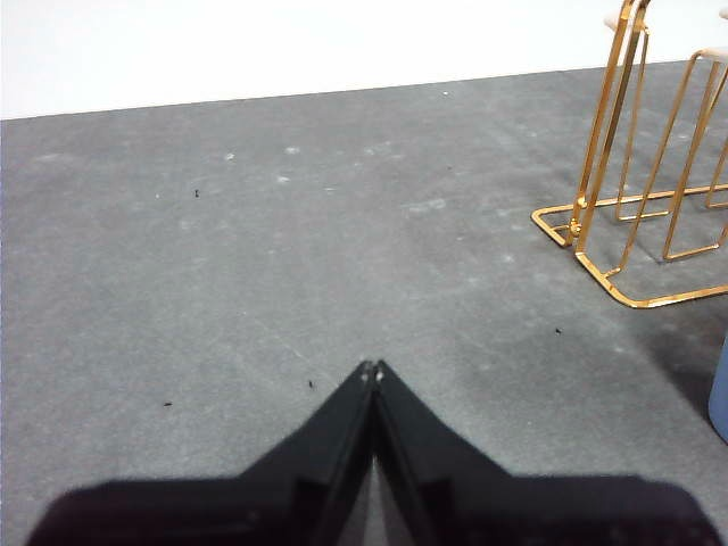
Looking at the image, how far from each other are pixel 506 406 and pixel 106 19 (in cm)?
61.7

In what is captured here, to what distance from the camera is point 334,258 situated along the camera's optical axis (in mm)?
366

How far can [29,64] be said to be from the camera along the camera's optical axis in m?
0.595

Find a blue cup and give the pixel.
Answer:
[719,388]

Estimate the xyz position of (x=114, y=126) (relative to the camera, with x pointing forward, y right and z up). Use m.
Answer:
(0.596, -0.296, 0.169)

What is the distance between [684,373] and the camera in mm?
271

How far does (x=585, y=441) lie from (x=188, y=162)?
432mm

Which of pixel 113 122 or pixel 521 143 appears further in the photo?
pixel 113 122

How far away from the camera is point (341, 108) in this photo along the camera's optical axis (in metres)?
0.629

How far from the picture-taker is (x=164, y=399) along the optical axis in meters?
0.266

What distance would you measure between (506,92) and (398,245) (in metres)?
0.383

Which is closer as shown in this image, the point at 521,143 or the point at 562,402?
the point at 562,402

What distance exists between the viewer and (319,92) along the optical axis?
0.684 m

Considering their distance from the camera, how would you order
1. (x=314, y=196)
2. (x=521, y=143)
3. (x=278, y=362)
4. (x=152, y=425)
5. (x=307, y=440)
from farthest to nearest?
(x=521, y=143) > (x=314, y=196) > (x=278, y=362) > (x=152, y=425) > (x=307, y=440)

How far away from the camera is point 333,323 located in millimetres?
310

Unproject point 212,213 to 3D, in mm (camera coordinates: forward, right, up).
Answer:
(423, -131, 49)

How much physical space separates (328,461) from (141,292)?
0.293m

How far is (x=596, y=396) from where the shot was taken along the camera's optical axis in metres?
0.260
